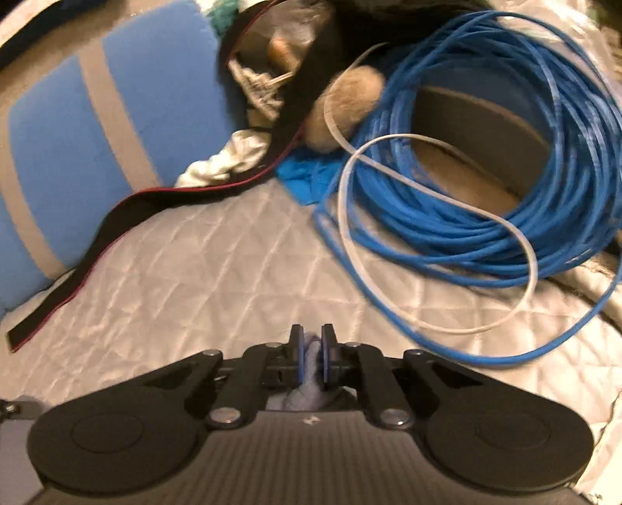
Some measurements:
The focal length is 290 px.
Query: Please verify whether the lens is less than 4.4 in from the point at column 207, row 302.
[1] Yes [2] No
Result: 2
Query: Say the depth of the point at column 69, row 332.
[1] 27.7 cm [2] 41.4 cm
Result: 1
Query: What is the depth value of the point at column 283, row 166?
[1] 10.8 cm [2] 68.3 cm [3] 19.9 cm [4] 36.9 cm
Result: 4
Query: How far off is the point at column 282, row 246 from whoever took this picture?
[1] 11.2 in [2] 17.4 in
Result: 1
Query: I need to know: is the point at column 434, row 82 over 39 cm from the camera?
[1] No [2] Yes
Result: 1
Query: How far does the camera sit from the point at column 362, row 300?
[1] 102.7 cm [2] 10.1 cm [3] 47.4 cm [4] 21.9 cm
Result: 4
